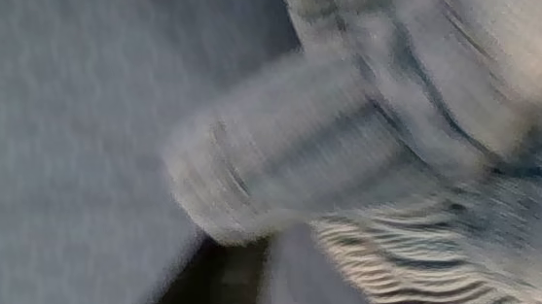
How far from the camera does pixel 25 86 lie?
0.491 ft

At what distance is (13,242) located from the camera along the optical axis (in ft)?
0.517

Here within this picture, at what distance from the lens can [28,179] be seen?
15.5cm

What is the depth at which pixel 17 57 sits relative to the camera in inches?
5.82

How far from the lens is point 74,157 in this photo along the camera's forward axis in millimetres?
156

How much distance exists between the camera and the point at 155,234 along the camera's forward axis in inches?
6.51

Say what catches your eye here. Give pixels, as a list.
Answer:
- pale denim shorts [513, 158]

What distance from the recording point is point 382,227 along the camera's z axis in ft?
0.435
